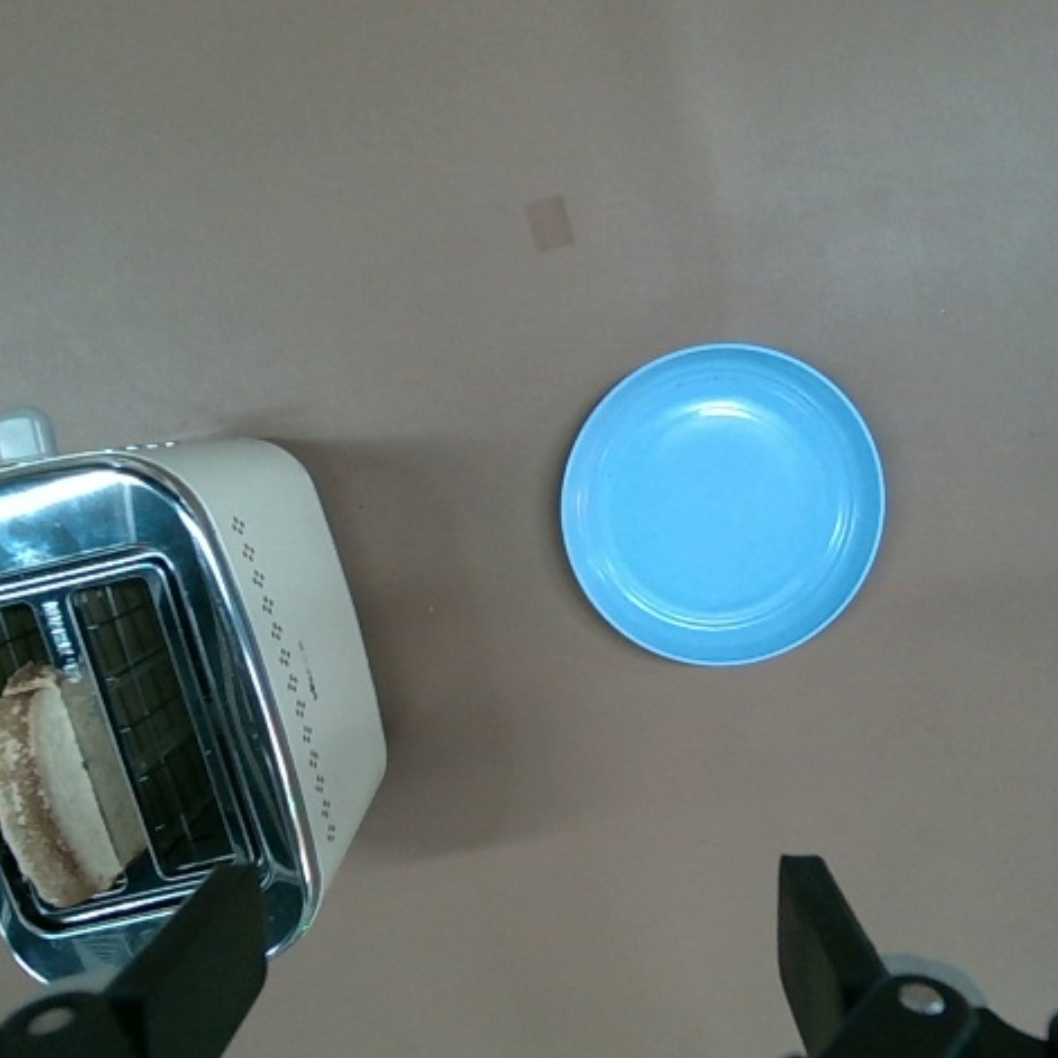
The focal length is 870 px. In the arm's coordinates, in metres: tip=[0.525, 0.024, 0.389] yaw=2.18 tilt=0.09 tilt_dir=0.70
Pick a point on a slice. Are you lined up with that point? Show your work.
Slice: pixel (52, 773)
Spot straight below the gripper: (560, 536)
Offset right in the picture ≈ -0.207 m
Offset up in the picture ≈ -0.059 m
Picture right, in the arm's axes = (cos(yaw), sin(yaw)) = (cos(2.18), sin(2.18)) = (-0.572, 0.820)
Picture up, in the arm's axes = (-sin(yaw), cos(yaw)) = (-0.820, -0.572)
Move = offset right × picture right + offset up × picture up = -0.207 × (-0.572, 0.820) + (-0.059) × (-0.820, -0.572) = (0.167, -0.136) m
Goal = tip + move = (0.525, 0.024) + (0.167, -0.136) = (0.692, -0.112) m
Distance to move = √(0.167² + (-0.136)²) = 0.215 m
Lined up (within 0.02 m)? 0.215 ≥ 0.02, so no
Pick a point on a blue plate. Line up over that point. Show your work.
Blue plate: pixel (722, 499)
Spot straight below the gripper: (560, 536)
Offset right in the picture ≈ 0.102 m
Offset up in the picture ≈ 0.020 m
Picture right, in the arm's axes = (cos(yaw), sin(yaw)) = (cos(2.18), sin(2.18)) = (-0.572, 0.820)
Picture up, in the arm's axes = (-sin(yaw), cos(yaw)) = (-0.820, -0.572)
Move = offset right × picture right + offset up × picture up = 0.102 × (-0.572, 0.820) + 0.020 × (-0.820, -0.572) = (-0.075, 0.072) m
Goal = tip + move = (0.525, 0.024) + (-0.075, 0.072) = (0.450, 0.096) m
Distance to move = √((-0.075)² + 0.072²) = 0.104 m
Lined up before moving (within 0.02 m)? 0.104 ≥ 0.02, so no
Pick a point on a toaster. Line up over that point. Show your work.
Toaster: pixel (167, 571)
Spot straight below the gripper: (560, 536)
Offset right in the picture ≈ -0.166 m
Offset up in the picture ≈ 0.018 m (measured in the arm's xy plane; from this camera angle, the point appears below the landing spot)
Picture right, in the arm's axes = (cos(yaw), sin(yaw)) = (cos(2.18), sin(2.18)) = (-0.572, 0.820)
Picture up, in the arm's axes = (-sin(yaw), cos(yaw)) = (-0.820, -0.572)
Move = offset right × picture right + offset up × picture up = -0.166 × (-0.572, 0.820) + 0.018 × (-0.820, -0.572) = (0.080, -0.146) m
Goal = tip + move = (0.525, 0.024) + (0.080, -0.146) = (0.605, -0.122) m
Distance to move = √(0.080² + (-0.146)²) = 0.166 m
Lined up before moving (within 0.02 m)? 0.166 ≥ 0.02, so no
